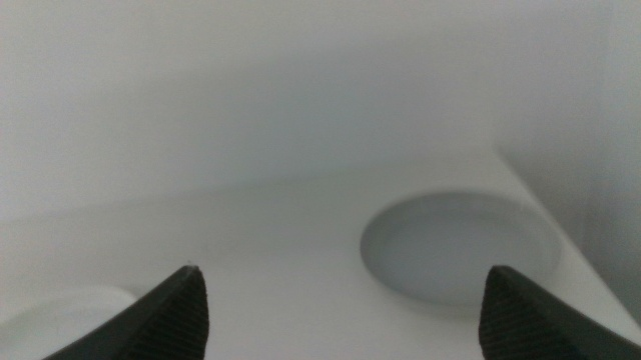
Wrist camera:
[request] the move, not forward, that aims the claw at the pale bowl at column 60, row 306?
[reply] 27.0 cm to the left / 20.9 cm down
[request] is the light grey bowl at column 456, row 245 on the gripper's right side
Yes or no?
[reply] Yes
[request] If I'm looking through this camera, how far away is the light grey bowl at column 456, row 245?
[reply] 44.0 cm
